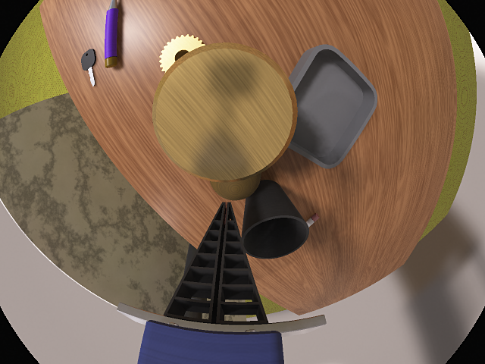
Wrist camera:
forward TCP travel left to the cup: 3.5 cm.
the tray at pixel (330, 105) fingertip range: 16.6 cm.
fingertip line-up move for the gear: 4.5 cm left / 14.5 cm up.
